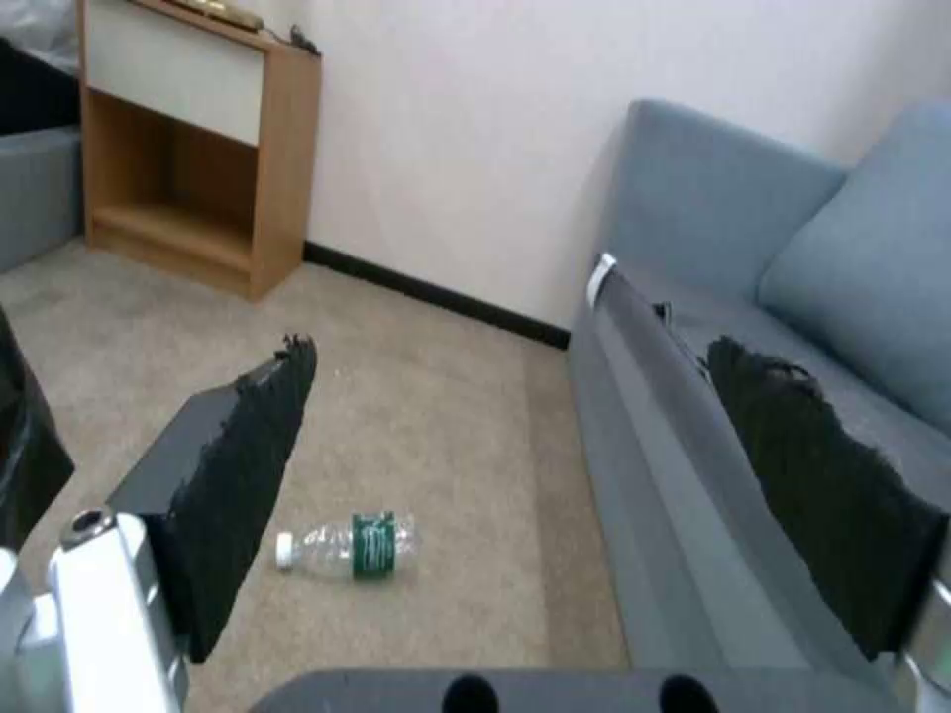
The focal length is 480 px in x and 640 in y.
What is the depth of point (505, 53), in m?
1.243
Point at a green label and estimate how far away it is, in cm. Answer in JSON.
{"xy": [374, 533], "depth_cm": 61.8}
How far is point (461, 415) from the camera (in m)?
1.019
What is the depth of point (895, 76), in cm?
121.4
